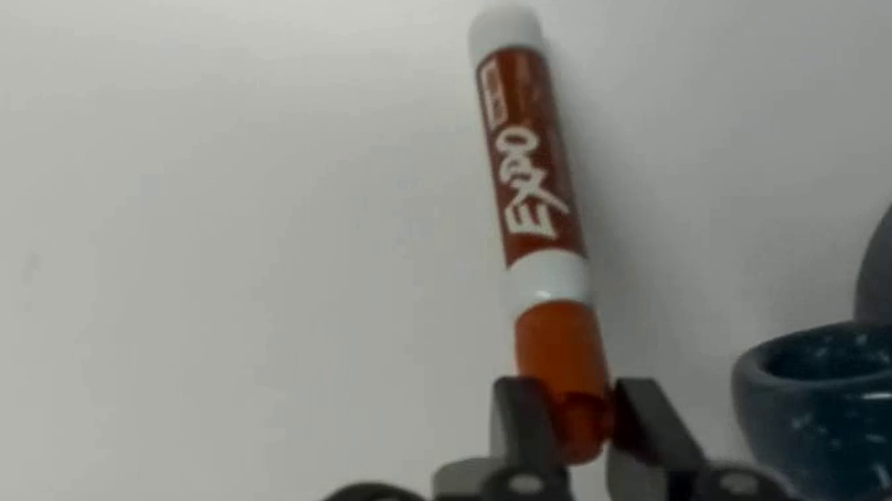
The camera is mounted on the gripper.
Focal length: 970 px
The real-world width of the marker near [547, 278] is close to 0.016 meters.
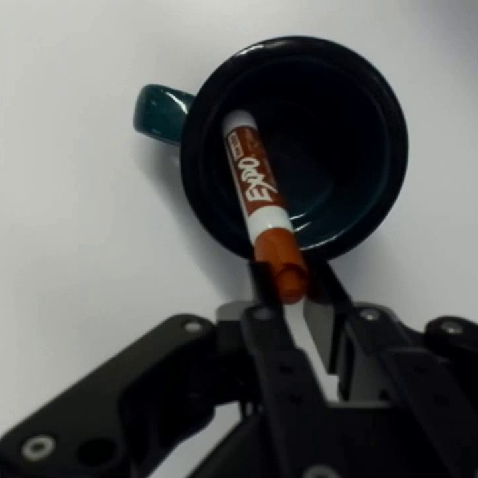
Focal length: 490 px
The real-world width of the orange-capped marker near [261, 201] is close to 0.017 meters.
